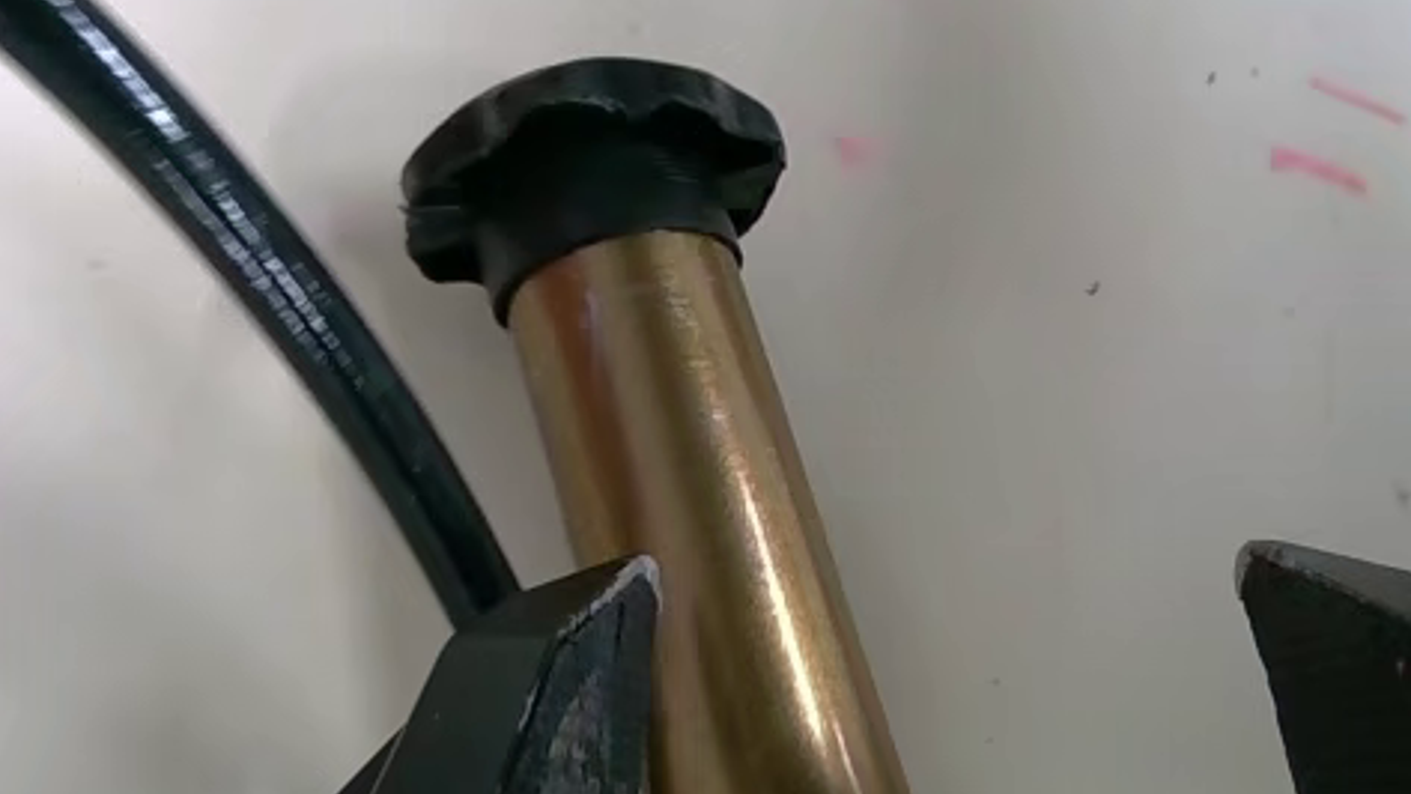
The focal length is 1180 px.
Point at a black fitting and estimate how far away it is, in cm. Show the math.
Location: (592, 150)
Endpoints: (407, 227), (778, 124)
Apparent span = √((778 − 407)² + (227 − 124)²) = 385 px
True span ≈ 4.4 cm
Distance = focal length × true span ÷ apparent span = 1180 × 4.4 ÷ 385 = 13.5 cm
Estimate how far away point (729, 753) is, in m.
0.111
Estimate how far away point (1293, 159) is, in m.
0.196
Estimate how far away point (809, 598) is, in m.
0.120
